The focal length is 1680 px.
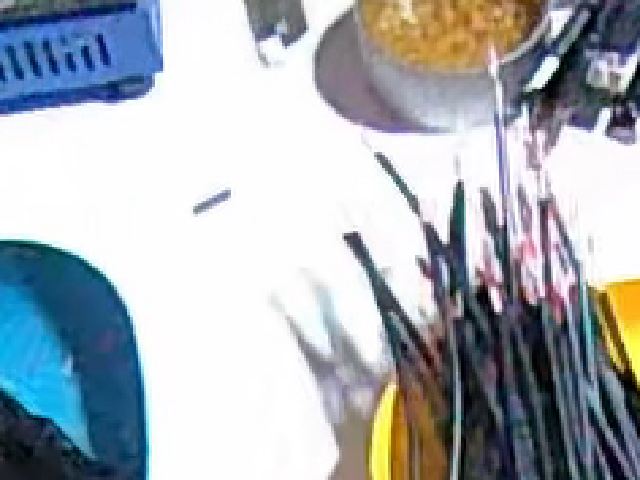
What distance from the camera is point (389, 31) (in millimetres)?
543

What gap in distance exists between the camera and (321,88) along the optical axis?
55.9 cm

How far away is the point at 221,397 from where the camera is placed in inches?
19.16

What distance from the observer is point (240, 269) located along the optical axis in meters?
0.513

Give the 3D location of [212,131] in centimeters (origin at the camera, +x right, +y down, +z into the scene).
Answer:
(-3.5, -3.5, 54.9)

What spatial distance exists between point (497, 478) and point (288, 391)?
0.090 m

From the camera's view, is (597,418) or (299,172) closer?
(597,418)

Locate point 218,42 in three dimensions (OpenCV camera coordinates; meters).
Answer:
(-0.034, -0.067, 0.572)

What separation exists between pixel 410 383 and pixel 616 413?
0.182ft

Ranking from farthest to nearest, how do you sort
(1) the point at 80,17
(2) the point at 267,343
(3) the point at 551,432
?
(1) the point at 80,17, (2) the point at 267,343, (3) the point at 551,432

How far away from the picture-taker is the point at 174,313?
1.653 ft

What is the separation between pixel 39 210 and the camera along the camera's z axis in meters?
0.520

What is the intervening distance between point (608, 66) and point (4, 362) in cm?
20.3

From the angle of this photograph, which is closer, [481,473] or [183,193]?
[481,473]

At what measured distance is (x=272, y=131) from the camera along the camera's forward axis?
1.797 ft

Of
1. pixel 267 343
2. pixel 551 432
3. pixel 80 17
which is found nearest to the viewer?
pixel 551 432

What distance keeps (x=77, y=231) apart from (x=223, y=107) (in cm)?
6.9

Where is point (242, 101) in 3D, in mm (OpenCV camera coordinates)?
(-25, -46, 556)

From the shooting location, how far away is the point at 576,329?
1.435 feet

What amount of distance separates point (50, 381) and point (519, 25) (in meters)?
0.186

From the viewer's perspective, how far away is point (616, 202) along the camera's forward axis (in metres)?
0.518

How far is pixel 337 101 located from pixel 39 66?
0.096m
